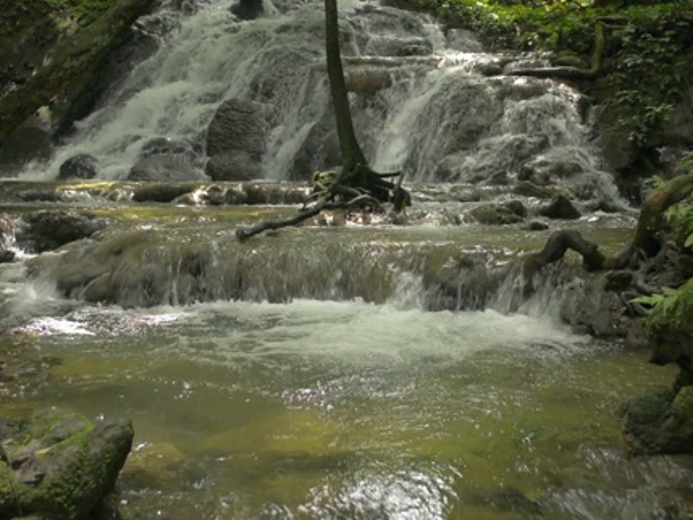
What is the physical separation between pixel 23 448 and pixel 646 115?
37.5 ft

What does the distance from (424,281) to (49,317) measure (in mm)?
3673

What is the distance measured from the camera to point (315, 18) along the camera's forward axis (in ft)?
61.9

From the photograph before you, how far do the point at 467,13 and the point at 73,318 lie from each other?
15.3 m

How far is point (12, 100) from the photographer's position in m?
11.5

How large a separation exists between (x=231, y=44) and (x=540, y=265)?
1351 cm

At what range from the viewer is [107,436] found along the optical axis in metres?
2.94

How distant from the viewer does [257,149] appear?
48.4ft

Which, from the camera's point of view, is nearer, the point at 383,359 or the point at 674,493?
the point at 674,493

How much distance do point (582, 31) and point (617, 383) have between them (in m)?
11.9

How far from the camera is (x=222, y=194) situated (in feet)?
37.7

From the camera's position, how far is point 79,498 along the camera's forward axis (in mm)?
2724

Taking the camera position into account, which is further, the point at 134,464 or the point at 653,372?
the point at 653,372

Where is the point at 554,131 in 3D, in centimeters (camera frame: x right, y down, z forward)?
(384, -237, 1268)

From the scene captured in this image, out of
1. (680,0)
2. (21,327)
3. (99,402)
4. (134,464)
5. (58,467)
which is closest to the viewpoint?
(58,467)

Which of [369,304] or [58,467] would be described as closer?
[58,467]

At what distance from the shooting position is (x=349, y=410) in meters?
4.33

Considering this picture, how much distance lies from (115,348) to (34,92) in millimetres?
6935

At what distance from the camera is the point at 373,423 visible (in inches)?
162

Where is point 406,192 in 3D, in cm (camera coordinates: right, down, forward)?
(86, -96, 1003)

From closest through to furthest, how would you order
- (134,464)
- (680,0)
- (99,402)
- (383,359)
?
1. (134,464)
2. (99,402)
3. (383,359)
4. (680,0)

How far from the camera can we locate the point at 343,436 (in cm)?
393

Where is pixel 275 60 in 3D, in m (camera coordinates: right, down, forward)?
(-1.68, -4.74, 16.72)
